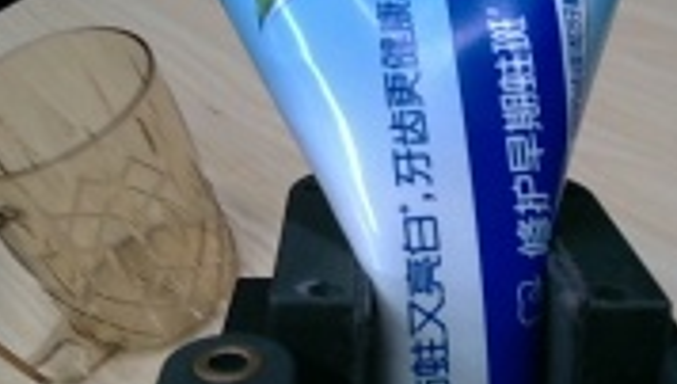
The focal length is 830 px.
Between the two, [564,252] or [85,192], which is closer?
[564,252]

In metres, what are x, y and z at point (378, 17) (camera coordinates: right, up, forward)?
(0.004, 0.017, 0.081)

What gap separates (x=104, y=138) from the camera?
255mm

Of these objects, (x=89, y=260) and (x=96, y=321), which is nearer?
(x=89, y=260)

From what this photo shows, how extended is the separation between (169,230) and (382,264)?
219 millimetres

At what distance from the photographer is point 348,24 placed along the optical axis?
0.266ft

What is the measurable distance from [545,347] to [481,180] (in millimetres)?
19

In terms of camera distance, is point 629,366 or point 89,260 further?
point 89,260

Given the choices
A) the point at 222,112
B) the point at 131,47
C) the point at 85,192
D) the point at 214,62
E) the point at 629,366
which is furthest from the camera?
the point at 214,62

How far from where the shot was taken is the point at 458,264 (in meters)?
0.081

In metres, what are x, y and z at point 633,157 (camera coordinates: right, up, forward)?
(0.119, 0.014, 0.331)

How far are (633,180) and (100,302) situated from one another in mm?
206

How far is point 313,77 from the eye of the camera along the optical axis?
82 mm

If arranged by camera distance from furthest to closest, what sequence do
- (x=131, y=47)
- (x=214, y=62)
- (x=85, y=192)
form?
(x=214, y=62) > (x=131, y=47) > (x=85, y=192)

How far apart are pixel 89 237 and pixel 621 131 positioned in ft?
0.707

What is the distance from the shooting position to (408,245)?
0.081 meters

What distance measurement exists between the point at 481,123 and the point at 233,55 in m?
0.381

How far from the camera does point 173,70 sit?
0.452 m

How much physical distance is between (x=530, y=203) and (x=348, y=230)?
18 millimetres

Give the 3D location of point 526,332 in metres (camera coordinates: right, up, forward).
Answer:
(0.019, -0.014, 0.083)

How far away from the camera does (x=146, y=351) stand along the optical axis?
32.0 centimetres

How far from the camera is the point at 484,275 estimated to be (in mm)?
81

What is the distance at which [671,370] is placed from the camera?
6.9 cm
